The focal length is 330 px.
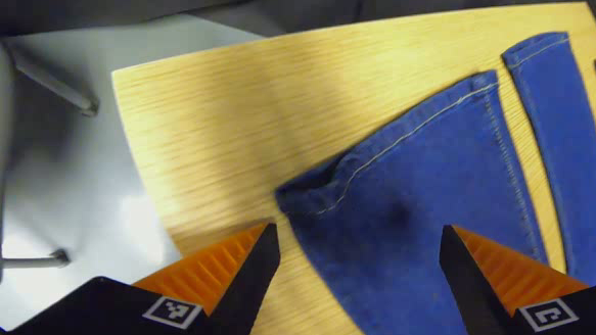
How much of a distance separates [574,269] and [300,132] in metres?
0.395

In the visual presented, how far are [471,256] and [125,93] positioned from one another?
0.189 metres

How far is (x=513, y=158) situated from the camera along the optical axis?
0.803 ft

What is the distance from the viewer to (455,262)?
12.8 cm

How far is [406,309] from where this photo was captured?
19.8 cm

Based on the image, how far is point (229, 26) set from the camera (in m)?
0.976

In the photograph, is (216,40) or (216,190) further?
(216,40)

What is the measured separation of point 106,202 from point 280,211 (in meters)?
0.916

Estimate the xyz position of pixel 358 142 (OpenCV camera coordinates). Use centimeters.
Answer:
(3.8, -1.7, 20.1)

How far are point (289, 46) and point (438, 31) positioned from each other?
13.7cm

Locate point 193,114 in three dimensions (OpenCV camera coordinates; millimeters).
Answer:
(-58, -30, 172)

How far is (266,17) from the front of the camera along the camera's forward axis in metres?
0.970

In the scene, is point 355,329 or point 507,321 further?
point 355,329

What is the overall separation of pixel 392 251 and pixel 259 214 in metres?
0.087

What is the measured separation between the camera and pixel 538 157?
270mm

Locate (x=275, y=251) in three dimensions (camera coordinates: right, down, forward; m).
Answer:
(-0.013, 0.050, 0.164)

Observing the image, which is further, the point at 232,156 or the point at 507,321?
the point at 232,156

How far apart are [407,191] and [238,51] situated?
0.146 metres

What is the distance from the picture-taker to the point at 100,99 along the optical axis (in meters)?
0.871

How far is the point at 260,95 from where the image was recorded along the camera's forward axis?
0.184 metres

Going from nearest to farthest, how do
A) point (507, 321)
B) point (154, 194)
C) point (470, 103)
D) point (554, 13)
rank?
point (507, 321), point (154, 194), point (470, 103), point (554, 13)

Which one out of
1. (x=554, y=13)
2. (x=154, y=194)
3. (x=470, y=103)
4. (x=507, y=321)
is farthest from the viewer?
(x=554, y=13)

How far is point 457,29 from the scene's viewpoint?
0.796 feet
